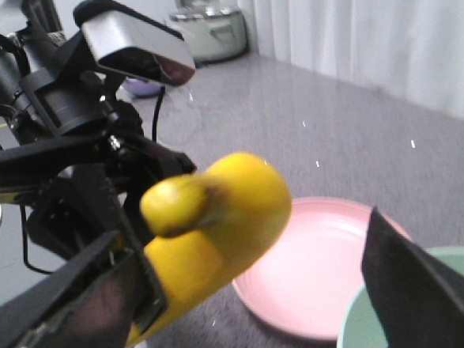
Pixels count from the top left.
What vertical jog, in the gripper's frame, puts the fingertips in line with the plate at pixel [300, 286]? down: 0.205 metres
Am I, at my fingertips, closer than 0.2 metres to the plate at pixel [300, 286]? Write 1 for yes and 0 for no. 0
